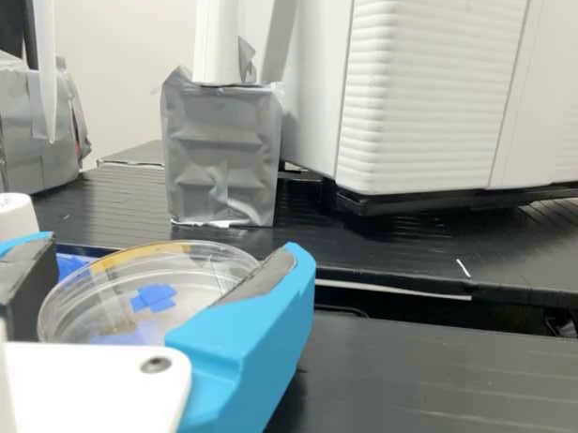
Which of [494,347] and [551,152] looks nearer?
[494,347]

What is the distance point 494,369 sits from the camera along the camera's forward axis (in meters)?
0.154

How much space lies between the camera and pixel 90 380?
0.205 feet

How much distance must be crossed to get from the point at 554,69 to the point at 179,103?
0.299 metres

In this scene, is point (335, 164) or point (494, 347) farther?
point (335, 164)

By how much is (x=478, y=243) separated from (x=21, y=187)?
40.3 centimetres

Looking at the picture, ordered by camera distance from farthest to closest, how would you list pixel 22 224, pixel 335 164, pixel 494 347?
pixel 335 164, pixel 22 224, pixel 494 347

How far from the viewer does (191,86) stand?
12.12 inches

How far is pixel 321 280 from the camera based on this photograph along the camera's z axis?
27.7 cm

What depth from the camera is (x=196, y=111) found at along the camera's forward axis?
0.315 metres

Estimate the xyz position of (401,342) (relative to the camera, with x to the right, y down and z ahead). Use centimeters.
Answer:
(4.6, 5.2, 16.8)

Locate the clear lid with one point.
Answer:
(191, 253)

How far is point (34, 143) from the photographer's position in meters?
0.393

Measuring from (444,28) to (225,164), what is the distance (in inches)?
7.31

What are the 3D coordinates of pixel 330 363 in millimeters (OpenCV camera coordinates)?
(16, 55, 154)

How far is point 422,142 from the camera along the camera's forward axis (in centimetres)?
30.8

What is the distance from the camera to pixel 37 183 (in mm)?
400

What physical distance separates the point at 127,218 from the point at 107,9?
0.691 meters
